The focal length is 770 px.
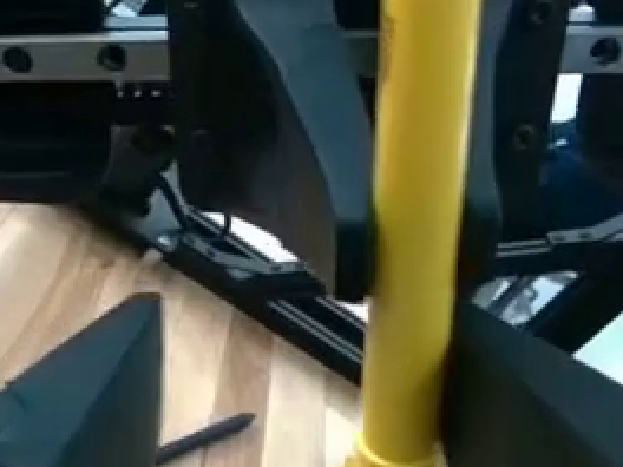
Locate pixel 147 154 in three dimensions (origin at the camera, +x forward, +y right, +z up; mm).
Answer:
(584, -128, 62)

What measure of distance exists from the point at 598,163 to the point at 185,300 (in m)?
0.462

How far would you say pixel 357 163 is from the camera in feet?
0.316

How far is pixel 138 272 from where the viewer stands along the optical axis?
59.0 centimetres

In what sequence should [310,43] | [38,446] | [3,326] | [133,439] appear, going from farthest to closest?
[3,326], [310,43], [133,439], [38,446]

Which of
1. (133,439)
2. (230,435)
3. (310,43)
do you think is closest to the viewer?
(133,439)

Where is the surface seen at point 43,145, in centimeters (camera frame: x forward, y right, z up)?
(16.7, -6.1, 2.0)

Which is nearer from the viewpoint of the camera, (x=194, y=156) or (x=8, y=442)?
(x=8, y=442)

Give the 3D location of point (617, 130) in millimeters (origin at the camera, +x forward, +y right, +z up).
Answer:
(178, 68, 23)

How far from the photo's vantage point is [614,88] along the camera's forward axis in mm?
174

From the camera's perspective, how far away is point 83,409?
2.72 inches

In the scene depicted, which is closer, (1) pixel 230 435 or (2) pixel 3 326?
(2) pixel 3 326

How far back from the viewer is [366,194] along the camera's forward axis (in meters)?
0.093

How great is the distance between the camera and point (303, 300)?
2.229ft

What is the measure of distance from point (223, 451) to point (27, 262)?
18.3 cm

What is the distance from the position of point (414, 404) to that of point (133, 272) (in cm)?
51.0

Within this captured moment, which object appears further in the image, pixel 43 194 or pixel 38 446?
pixel 43 194

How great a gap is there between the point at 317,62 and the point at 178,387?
437mm

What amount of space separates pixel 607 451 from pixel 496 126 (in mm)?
95

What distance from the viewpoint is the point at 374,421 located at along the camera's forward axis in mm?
100

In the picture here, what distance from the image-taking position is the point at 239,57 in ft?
0.457

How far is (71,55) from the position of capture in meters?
0.153
